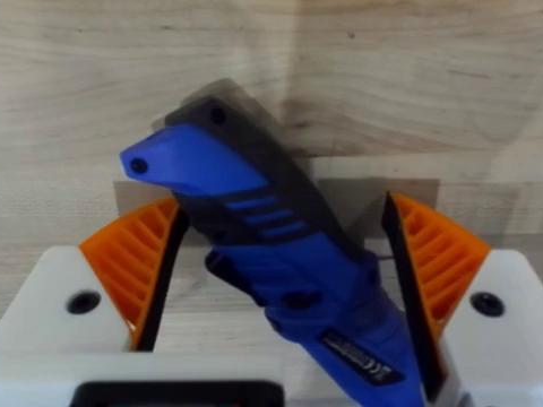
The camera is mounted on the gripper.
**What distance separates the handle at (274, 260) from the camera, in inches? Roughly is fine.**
7 inches from the camera.

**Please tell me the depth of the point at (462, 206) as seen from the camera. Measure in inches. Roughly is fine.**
About 8 inches from the camera.

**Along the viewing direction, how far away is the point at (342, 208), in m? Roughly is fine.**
Roughly 0.20 meters.

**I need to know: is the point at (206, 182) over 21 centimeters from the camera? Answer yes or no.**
no

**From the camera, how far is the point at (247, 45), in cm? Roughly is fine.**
About 17 centimeters.

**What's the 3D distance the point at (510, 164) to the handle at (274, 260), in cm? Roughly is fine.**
12 centimeters

